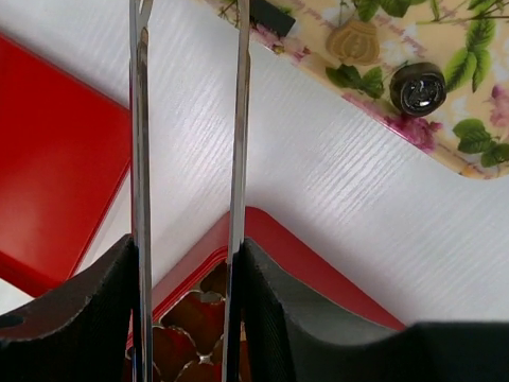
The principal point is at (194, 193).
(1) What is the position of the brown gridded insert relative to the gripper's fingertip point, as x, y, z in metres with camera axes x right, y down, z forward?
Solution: (-0.001, 0.079, 0.139)
